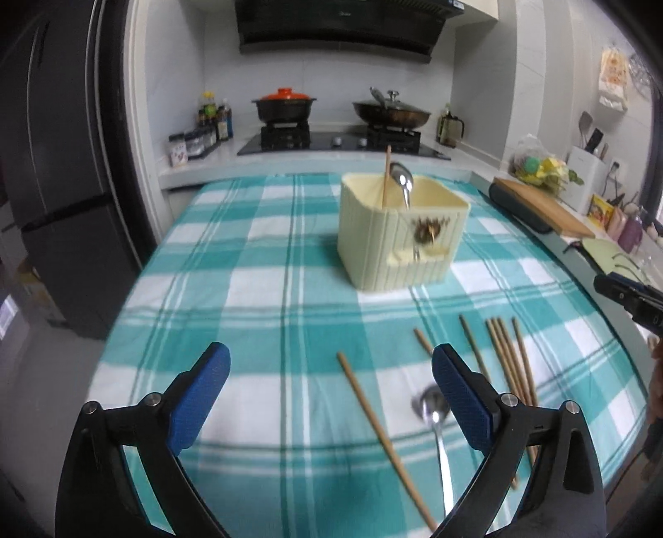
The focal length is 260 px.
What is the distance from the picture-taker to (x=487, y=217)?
552 millimetres

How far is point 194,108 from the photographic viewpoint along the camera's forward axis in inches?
30.78

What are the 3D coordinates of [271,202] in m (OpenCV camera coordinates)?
(-0.129, -0.160, 0.545)

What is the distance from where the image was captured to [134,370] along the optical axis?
0.217m

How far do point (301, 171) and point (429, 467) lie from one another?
70.1 cm

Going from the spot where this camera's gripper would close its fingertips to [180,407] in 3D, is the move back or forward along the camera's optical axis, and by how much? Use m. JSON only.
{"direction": "back", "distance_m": 0.066}

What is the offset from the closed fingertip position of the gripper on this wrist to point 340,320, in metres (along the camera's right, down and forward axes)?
(0.014, 0.019, 0.167)

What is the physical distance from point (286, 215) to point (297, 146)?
1.318 feet

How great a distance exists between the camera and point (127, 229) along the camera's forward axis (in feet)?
2.035

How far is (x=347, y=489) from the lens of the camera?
0.502 ft

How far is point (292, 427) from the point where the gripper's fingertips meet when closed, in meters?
0.125

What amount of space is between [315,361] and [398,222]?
172mm

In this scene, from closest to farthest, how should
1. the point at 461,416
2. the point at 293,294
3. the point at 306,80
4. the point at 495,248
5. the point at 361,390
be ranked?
the point at 461,416 < the point at 361,390 < the point at 293,294 < the point at 495,248 < the point at 306,80

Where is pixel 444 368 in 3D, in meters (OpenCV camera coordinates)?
(0.050, 0.041, 0.098)

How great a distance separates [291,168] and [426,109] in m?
0.895

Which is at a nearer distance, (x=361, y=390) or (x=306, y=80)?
(x=361, y=390)

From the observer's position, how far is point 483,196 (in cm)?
66.9

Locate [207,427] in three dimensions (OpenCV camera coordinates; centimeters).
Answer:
(-11.2, 14.2, 18.6)

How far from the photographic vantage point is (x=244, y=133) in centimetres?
104.0

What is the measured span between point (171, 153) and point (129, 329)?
0.615 metres

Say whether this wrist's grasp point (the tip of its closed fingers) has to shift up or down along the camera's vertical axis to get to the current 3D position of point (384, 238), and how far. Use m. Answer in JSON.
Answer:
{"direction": "up", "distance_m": 0.075}

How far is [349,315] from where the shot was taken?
30.3cm

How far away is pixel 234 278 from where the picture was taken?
0.346m

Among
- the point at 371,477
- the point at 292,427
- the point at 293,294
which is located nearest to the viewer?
the point at 371,477

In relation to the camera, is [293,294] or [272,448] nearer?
[272,448]

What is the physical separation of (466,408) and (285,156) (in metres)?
0.736

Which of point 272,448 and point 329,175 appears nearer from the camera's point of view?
point 272,448
